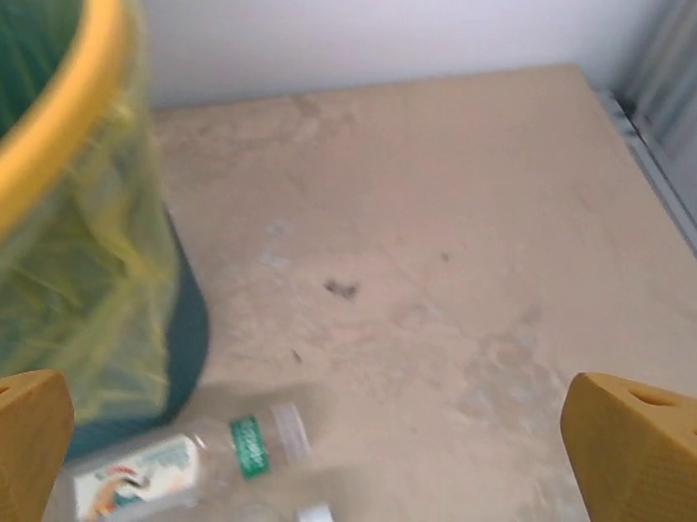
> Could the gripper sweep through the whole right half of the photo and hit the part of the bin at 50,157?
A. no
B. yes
A
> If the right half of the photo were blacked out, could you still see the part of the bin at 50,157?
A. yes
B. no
A
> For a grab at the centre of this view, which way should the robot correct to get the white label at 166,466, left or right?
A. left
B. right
A
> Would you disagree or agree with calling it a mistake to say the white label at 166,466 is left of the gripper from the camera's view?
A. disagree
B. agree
A
